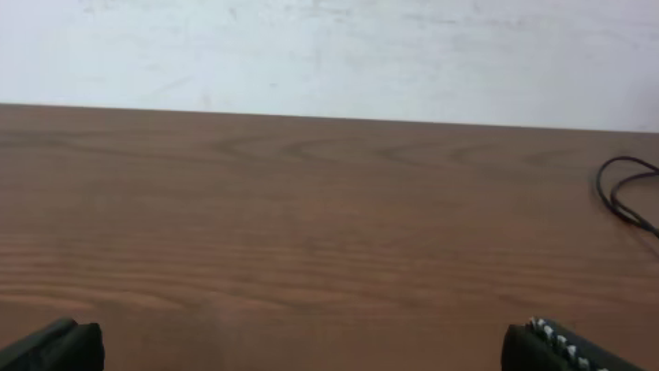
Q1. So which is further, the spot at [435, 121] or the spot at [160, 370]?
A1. The spot at [435, 121]

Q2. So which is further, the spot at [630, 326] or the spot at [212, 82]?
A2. The spot at [212, 82]

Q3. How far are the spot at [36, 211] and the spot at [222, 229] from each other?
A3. About 6.6 inches

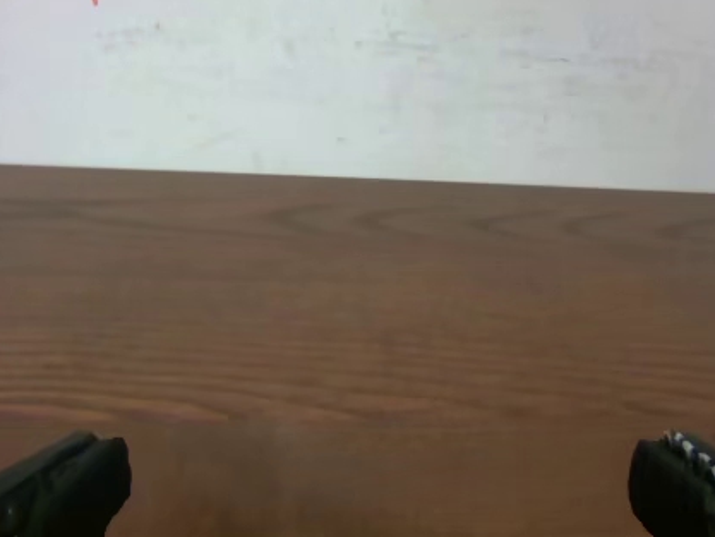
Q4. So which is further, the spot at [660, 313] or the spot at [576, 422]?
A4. The spot at [660, 313]

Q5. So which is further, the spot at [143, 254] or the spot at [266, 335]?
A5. The spot at [143, 254]

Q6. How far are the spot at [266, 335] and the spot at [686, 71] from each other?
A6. About 20.4 inches

